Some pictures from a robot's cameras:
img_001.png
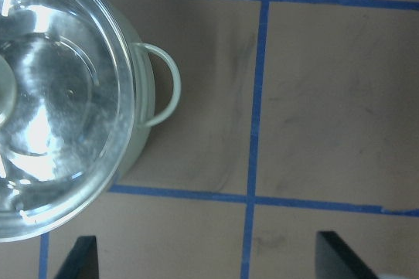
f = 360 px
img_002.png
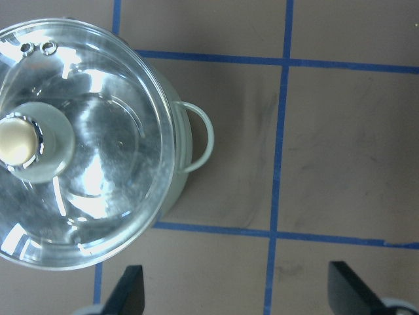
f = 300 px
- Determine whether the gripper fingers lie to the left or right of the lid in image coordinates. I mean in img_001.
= right
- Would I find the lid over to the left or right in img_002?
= left
